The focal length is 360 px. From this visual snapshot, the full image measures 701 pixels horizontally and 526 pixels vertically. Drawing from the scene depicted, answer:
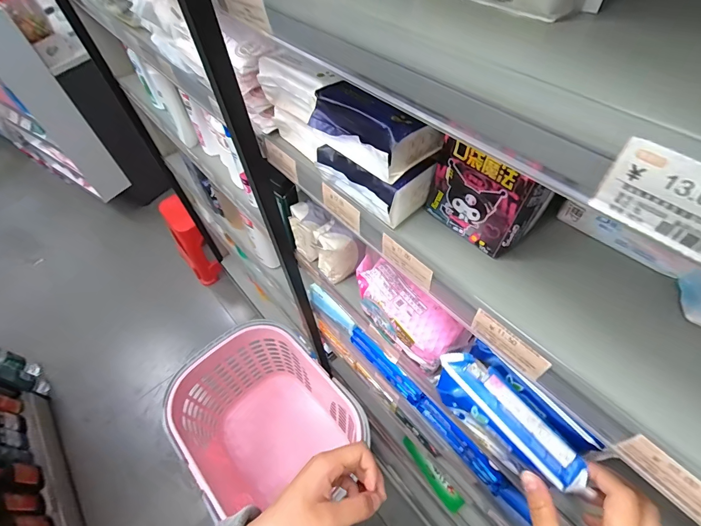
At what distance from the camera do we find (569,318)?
0.313 metres

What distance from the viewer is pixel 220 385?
82.5 centimetres

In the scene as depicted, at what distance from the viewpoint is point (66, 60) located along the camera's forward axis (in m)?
1.597

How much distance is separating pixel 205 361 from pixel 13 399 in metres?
0.846

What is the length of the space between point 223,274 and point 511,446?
4.772 feet

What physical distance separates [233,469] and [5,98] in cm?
154.5

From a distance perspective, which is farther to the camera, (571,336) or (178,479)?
(178,479)

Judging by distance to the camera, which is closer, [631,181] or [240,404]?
[631,181]

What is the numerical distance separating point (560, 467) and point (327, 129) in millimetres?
326

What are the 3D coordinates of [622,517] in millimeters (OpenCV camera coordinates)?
(189, 177, 250)

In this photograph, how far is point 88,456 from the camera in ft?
3.957

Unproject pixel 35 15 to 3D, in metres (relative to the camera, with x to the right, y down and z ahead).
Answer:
(-1.544, -1.213, 1.760)

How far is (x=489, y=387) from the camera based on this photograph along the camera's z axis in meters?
0.324

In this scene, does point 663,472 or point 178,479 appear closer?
point 663,472

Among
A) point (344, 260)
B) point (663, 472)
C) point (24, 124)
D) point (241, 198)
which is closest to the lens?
point (663, 472)

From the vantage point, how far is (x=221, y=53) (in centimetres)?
31.1

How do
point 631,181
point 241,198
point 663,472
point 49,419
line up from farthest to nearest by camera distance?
point 49,419 → point 241,198 → point 663,472 → point 631,181

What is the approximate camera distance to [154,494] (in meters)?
1.201

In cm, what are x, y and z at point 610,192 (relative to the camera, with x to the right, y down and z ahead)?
(9.9, -2.7, 13.7)

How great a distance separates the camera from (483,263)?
0.321 m

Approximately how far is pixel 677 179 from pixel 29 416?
5.348 feet

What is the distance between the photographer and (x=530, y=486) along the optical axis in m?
0.301

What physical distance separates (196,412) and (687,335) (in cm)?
82.2
